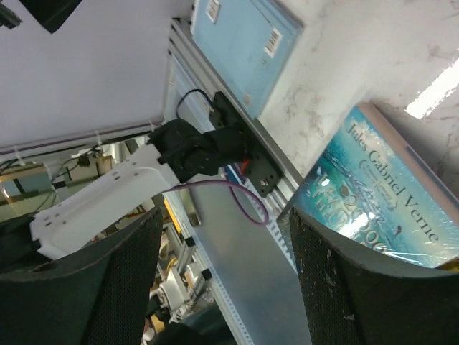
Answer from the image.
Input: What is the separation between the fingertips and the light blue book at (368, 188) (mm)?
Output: 173 millimeters.
